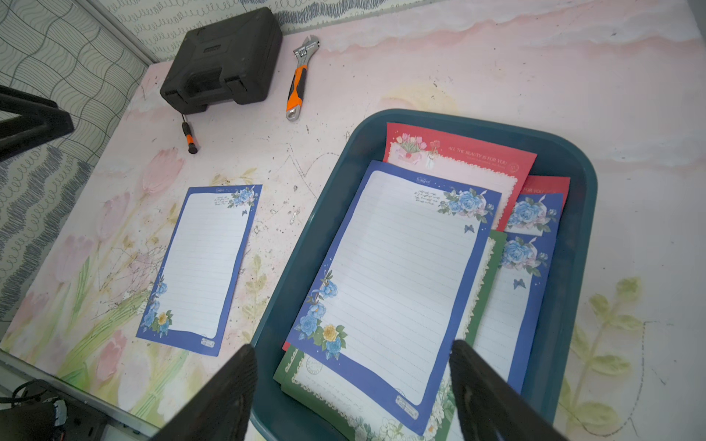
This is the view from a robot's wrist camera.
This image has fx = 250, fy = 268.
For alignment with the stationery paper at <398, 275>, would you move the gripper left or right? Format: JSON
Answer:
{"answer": "right"}
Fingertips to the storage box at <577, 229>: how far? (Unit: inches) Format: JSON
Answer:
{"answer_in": 9.2}
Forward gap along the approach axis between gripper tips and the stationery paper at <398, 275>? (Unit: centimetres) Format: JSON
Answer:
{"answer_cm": 17.2}
